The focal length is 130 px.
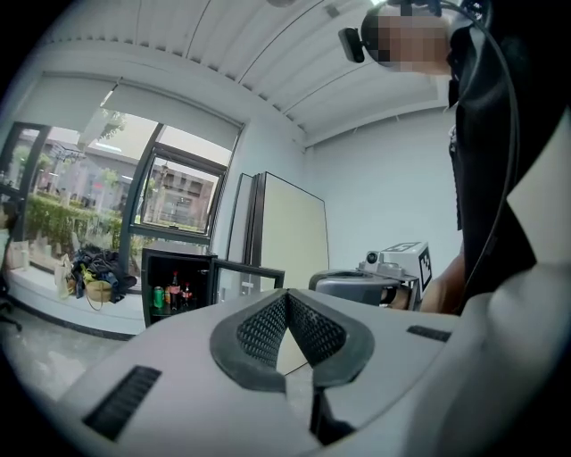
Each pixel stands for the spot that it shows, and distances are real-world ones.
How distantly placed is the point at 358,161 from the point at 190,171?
191.1 centimetres

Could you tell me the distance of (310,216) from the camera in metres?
1.40

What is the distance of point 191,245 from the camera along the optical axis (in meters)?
1.25

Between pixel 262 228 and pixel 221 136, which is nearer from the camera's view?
pixel 262 228

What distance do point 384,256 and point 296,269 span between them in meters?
1.01

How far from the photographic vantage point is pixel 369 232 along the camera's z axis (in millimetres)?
1197

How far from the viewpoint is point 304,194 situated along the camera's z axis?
1.41m

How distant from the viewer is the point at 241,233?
120.2 centimetres

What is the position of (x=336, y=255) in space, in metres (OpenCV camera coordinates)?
(0.543, 0.317, 1.404)

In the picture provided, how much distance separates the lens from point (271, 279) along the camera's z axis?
2.010ft

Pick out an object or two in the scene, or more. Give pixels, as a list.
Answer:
- white ribbed ceiling (223,45)

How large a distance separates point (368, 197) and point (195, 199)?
1857 mm

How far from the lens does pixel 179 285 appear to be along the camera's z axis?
2.081 ft

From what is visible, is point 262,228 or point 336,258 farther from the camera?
point 336,258

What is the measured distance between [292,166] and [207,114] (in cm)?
126.1

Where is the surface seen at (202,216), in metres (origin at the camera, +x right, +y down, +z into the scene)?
(-0.957, -0.118, 1.384)

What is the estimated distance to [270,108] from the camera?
1.45 metres

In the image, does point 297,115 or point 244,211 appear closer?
point 244,211
